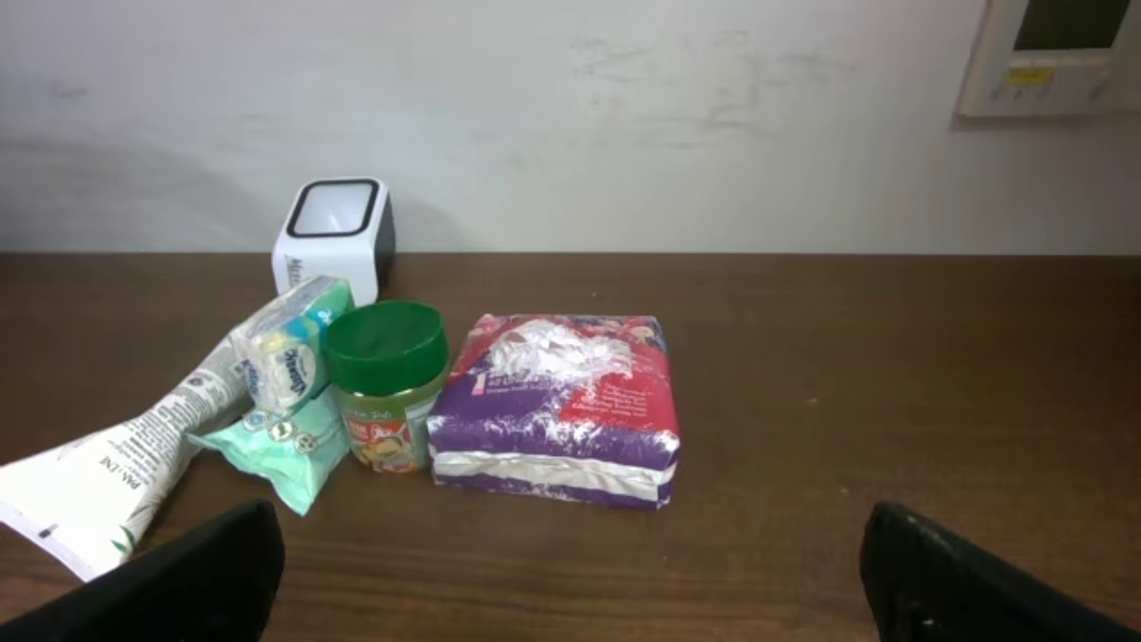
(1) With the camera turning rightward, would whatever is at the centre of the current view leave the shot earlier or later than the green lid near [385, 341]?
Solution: later
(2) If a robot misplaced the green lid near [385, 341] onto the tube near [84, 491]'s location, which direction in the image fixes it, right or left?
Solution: right
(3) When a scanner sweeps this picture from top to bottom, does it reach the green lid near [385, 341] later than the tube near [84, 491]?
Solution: no
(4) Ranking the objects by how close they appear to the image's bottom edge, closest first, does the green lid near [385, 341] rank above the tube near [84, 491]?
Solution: no
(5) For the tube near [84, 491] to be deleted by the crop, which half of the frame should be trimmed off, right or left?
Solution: left
